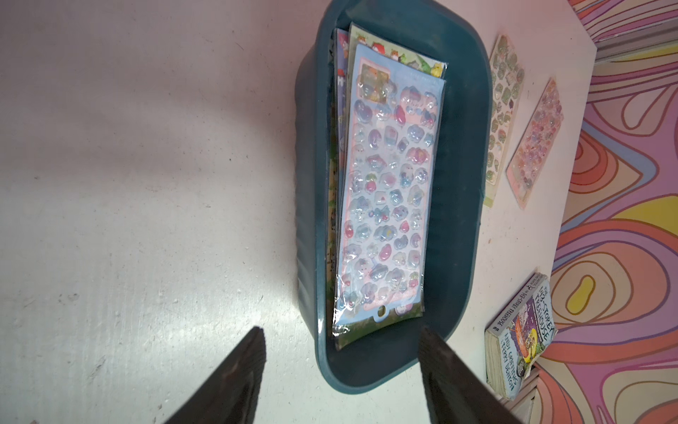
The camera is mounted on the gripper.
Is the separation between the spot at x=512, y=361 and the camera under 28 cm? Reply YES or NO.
NO
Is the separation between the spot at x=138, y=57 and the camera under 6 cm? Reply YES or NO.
NO
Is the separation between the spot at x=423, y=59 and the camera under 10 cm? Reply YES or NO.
NO
